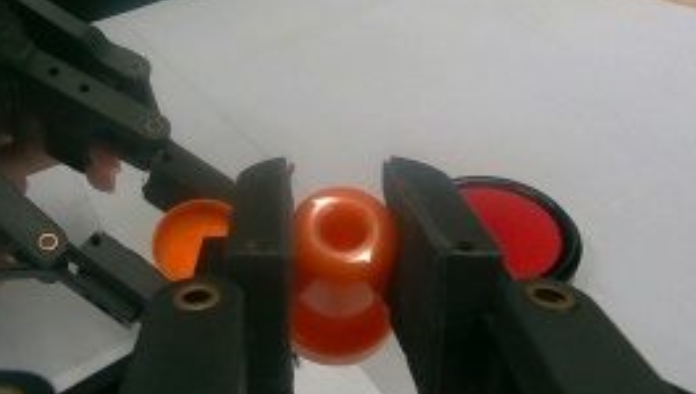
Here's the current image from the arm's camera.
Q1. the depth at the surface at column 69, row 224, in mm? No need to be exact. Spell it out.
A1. two hundred seventy-two millimetres

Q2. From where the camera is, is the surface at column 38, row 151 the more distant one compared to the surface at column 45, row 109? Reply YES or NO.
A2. YES

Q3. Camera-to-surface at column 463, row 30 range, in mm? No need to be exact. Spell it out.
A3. three hundred ninety-nine millimetres

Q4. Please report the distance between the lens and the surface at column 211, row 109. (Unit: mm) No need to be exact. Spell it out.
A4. three hundred forty-seven millimetres

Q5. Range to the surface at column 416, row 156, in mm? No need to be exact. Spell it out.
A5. two hundred ninety-five millimetres

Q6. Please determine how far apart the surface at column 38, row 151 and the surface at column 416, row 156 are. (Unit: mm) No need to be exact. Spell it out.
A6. one hundred seventy-seven millimetres

